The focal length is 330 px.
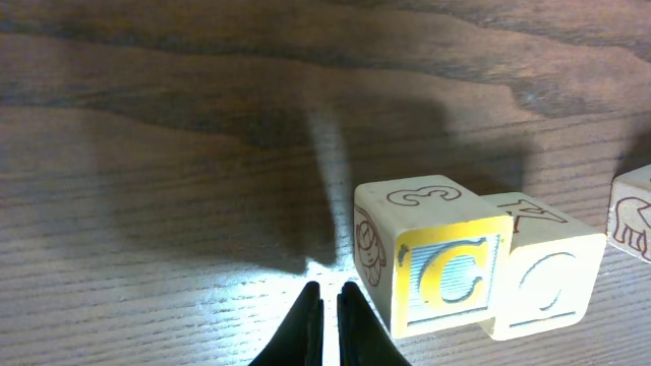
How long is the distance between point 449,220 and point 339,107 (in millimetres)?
40

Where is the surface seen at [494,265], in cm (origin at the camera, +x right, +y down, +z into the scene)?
(4.0, 2.0, 7.9)

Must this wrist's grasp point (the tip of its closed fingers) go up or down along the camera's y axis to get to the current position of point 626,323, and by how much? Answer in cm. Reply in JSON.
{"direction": "down", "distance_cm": 3.1}

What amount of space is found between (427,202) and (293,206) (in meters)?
0.037

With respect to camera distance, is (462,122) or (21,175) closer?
(21,175)

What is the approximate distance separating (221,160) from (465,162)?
0.073 meters

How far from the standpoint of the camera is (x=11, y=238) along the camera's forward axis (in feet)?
0.267

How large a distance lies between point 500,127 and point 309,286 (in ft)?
0.245

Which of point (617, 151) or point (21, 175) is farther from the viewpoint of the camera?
point (617, 151)

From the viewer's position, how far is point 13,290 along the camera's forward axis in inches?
3.36

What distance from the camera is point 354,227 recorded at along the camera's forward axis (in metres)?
0.098

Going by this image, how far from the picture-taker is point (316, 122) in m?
0.089

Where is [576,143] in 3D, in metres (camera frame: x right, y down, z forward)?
(0.084, -0.013, 0.110)

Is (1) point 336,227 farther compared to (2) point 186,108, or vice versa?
(1) point 336,227

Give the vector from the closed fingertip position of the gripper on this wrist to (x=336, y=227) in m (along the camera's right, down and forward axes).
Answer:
(0.003, -0.020, 0.005)

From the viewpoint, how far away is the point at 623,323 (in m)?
0.150

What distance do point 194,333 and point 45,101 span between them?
0.245 ft

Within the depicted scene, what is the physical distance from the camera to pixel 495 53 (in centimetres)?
9.3

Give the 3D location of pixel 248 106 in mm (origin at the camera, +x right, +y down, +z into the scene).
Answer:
(-20, -19, 83)

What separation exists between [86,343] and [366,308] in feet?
0.273

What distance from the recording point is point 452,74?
9.2cm

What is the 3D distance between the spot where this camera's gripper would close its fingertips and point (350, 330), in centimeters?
2.8

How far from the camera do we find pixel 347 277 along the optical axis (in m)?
0.108

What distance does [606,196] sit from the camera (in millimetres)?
122

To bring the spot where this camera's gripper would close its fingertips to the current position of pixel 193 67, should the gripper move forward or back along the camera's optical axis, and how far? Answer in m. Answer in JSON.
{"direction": "back", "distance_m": 0.017}
